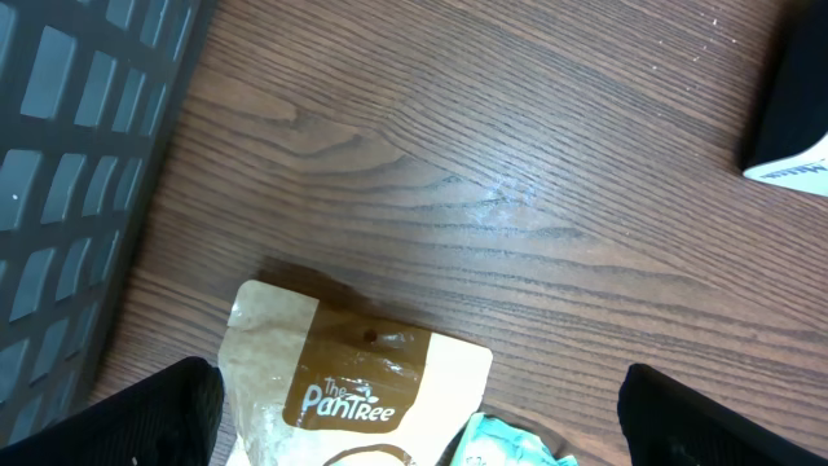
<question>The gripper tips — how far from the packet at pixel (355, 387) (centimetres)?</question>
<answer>14.5 centimetres</answer>
